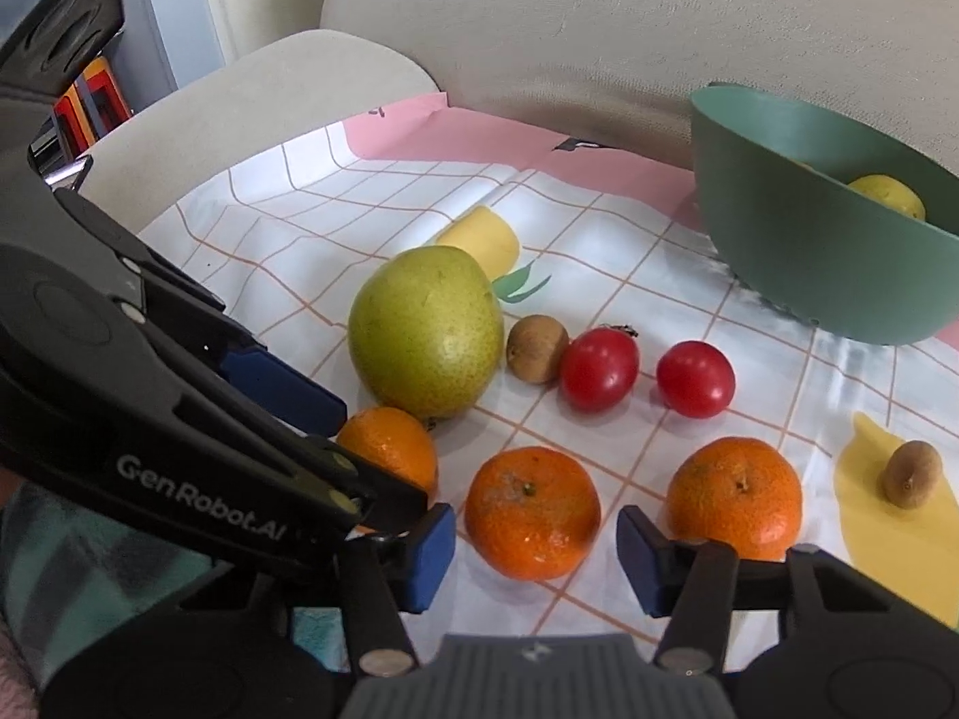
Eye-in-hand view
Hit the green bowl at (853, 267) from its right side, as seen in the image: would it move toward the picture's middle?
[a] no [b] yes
b
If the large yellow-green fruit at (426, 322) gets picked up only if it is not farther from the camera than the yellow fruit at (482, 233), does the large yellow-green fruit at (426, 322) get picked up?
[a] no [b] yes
b
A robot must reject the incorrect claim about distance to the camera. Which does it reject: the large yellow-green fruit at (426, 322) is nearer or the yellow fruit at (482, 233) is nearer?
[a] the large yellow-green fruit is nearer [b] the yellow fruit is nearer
b
